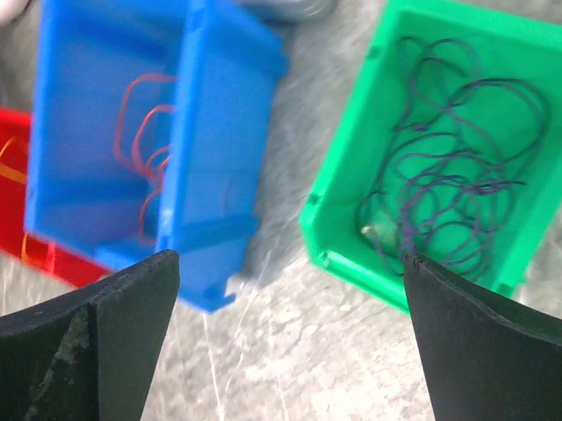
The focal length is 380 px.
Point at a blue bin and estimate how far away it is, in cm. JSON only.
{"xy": [111, 39], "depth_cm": 31.6}
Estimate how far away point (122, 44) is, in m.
0.326
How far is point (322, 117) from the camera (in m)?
0.308
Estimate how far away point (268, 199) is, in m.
0.334
